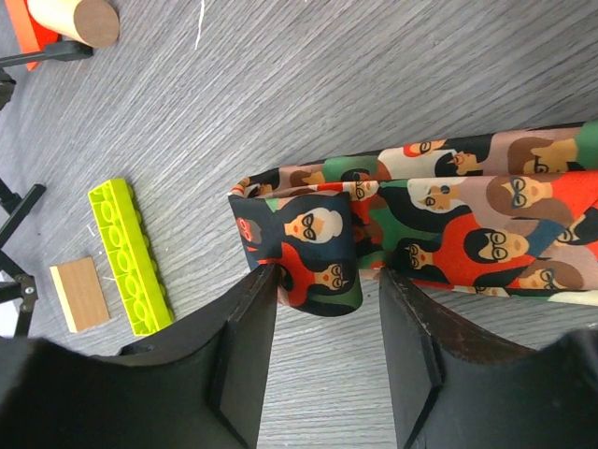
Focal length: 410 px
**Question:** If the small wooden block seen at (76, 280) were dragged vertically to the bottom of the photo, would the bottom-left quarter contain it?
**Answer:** yes

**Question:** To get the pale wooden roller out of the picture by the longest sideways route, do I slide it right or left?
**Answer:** right

